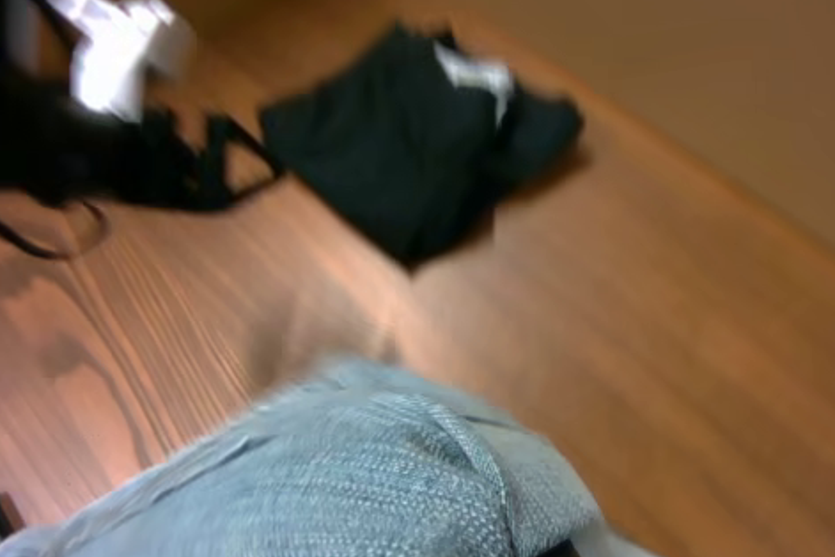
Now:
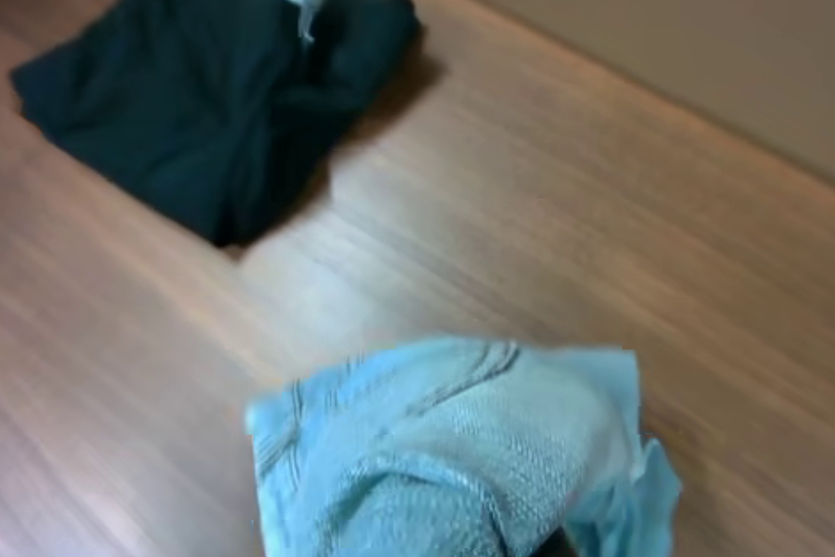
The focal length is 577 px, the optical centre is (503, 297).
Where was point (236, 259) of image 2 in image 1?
[411, 275]
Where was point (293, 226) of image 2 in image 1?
[460, 257]
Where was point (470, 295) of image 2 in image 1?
[597, 333]
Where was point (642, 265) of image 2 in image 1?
[737, 333]
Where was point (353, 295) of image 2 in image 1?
[503, 318]
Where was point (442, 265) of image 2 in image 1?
[577, 307]
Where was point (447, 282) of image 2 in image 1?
[580, 321]
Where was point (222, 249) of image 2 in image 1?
[404, 265]
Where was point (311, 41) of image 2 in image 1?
[500, 123]
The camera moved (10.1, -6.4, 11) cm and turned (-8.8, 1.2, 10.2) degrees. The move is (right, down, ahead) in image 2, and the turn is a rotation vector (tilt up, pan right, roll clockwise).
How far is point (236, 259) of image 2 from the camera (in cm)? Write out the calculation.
In image 1: (411, 275)
Lens distortion: small
With the camera's turn undone = (411, 275) rotated by (8.8, -1.2, -10.2) degrees = (387, 203)
Parallax in x = 387 - 236 = 151 px
Pixels from centre = 387 - 503 = -116 px
Depth = (focal length · move right - pixels from centre · move ahead) / parallax = (577 · 10.1 - (-116) · 11) / 151 = (5827.7 - (-1276)) / 151 = 7103.7 / 151 = 47.0 cm
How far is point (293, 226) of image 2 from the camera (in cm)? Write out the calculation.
In image 1: (460, 257)
Lens distortion: small
With the camera's turn undone = (460, 257) rotated by (8.8, -1.2, -10.2) degrees = (432, 176)
Parallax in x = 432 - 293 = 139 px
Pixels from centre = 432 - 503 = -71 px
Depth = (focal length · move right - pixels from centre · move ahead) / parallax = (577 · 10.1 - (-71) · 11) / 139 = (5827.7 - (-781)) / 139 = 6608.7 / 139 = 47.5 cm
